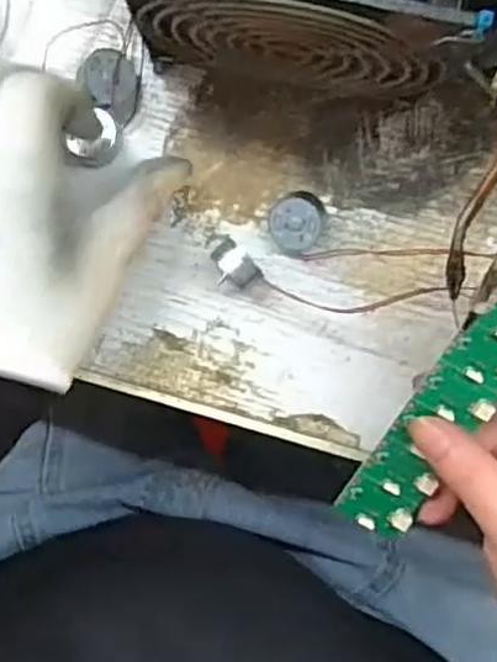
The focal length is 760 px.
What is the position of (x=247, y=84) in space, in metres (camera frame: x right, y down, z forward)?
(-0.001, -0.112, 0.347)

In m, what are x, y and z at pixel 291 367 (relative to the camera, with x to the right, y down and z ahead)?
(0.020, 0.018, 0.360)

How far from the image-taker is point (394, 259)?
0.357 meters

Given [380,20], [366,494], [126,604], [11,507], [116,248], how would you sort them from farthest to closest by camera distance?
[11,507], [126,604], [366,494], [116,248], [380,20]

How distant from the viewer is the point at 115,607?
40.5 centimetres

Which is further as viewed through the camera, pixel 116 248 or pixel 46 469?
pixel 46 469

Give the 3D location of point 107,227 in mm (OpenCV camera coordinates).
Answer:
(-56, -41, 299)

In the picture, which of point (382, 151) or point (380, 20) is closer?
point (380, 20)

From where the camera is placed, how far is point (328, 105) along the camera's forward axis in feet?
1.151

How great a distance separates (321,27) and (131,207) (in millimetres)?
100

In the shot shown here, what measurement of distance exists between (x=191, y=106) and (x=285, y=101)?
0.043 meters

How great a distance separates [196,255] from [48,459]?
21.3 centimetres

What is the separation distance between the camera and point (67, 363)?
299mm

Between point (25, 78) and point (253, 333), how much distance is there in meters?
0.151

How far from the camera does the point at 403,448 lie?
32.6cm

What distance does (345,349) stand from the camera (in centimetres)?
36.1

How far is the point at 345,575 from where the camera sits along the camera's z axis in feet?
1.560

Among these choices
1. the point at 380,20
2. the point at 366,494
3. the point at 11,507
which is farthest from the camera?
the point at 11,507

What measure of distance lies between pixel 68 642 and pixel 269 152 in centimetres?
25.6

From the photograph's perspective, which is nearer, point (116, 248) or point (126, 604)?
point (116, 248)

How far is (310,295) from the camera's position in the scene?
1.172ft

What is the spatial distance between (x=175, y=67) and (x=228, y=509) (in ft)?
0.855

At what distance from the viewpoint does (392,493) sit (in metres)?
0.331
